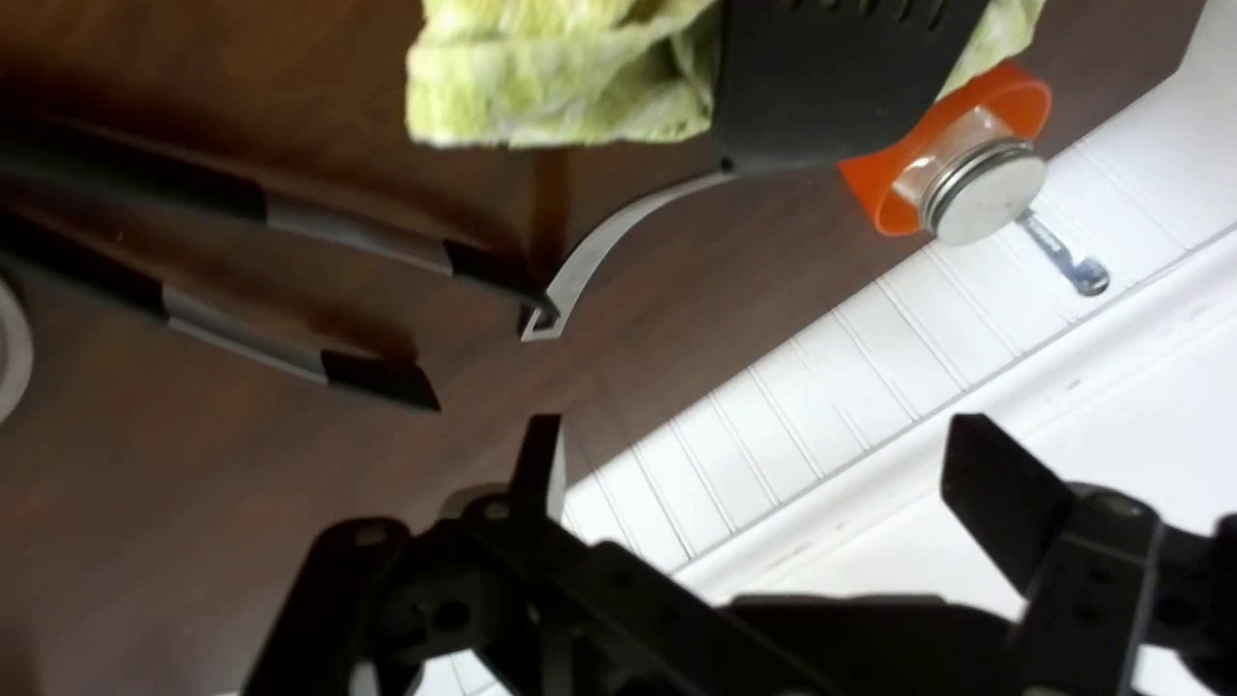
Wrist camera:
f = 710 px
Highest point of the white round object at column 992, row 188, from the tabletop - 10.9 cm
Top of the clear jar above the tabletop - 9.3 cm
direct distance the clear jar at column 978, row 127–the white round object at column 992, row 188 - 2.2 cm
